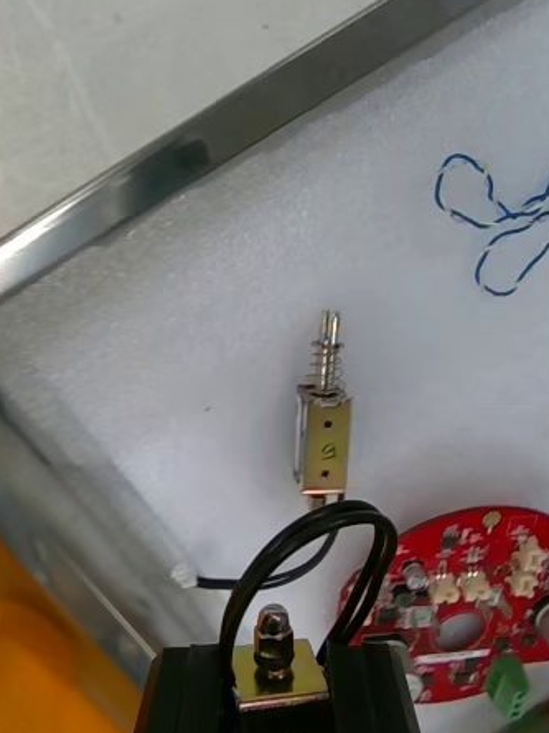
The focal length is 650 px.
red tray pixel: not visible
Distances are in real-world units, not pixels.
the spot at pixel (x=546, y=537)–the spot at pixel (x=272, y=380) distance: 10.6 centimetres
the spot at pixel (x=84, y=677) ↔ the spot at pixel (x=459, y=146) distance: 20.3 centimetres
